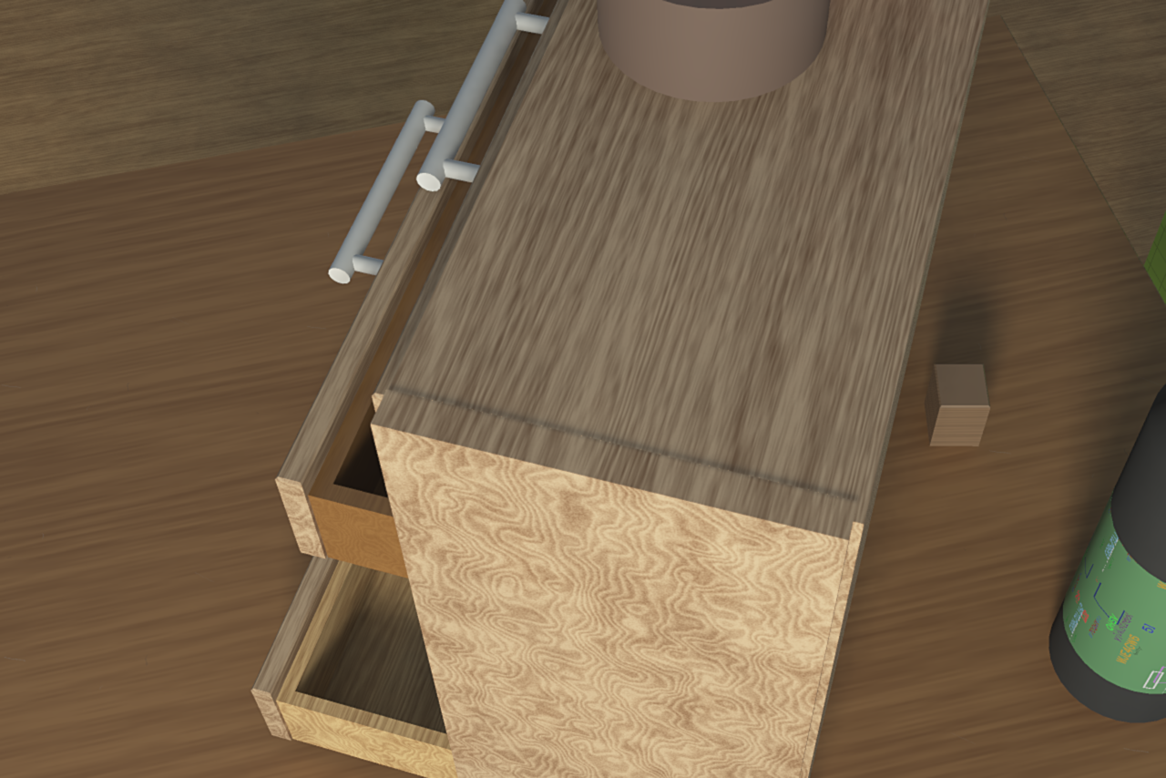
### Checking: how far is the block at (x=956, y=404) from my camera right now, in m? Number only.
0.996

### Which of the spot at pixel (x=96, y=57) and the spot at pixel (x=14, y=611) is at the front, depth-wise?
spot at pixel (x=14, y=611)

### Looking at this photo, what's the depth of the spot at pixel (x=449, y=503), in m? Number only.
0.575

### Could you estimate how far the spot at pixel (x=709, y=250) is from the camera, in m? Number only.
0.588

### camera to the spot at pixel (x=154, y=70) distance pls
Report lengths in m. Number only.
2.358

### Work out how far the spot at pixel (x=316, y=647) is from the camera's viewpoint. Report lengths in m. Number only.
0.889

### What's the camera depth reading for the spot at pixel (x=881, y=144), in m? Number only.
0.617

